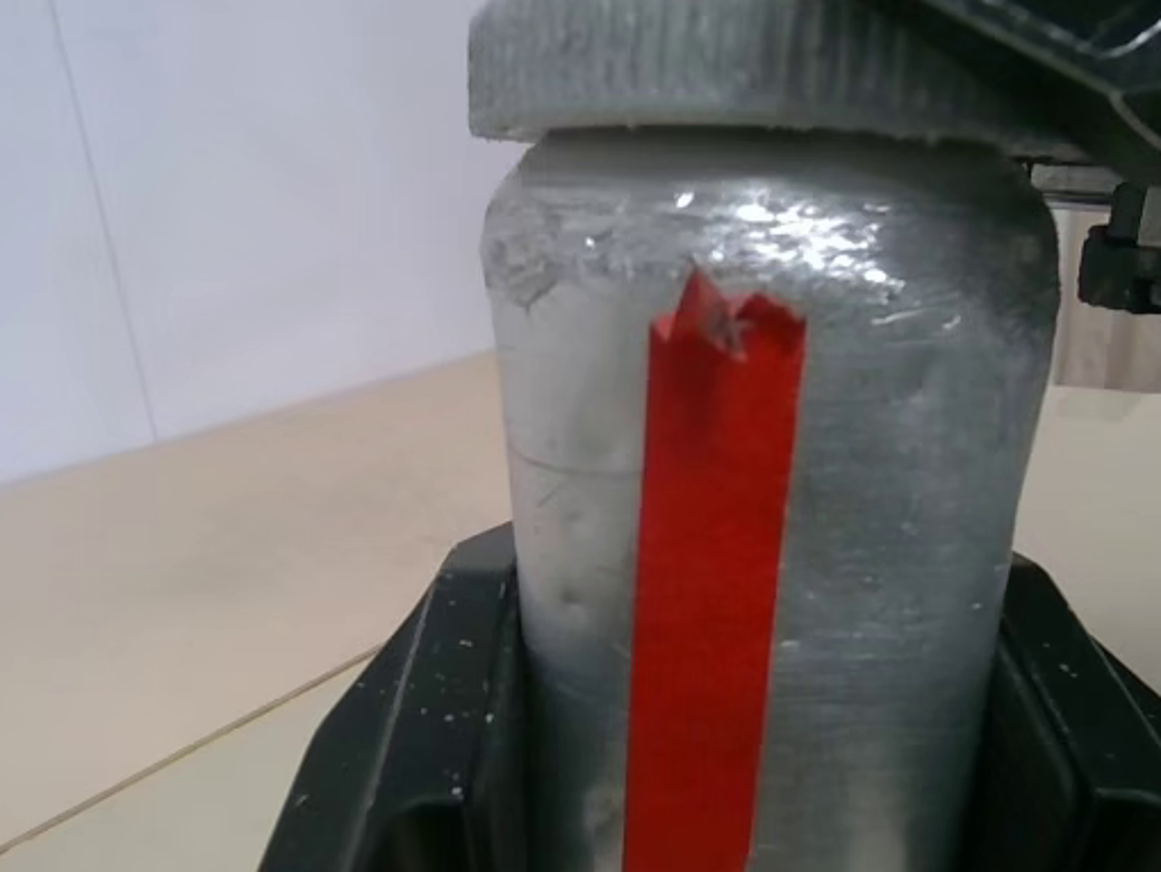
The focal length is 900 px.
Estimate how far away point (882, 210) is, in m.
0.056
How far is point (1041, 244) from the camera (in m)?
0.060
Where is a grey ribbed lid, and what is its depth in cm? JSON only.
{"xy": [679, 39], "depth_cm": 5.5}
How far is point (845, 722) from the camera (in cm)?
6.3
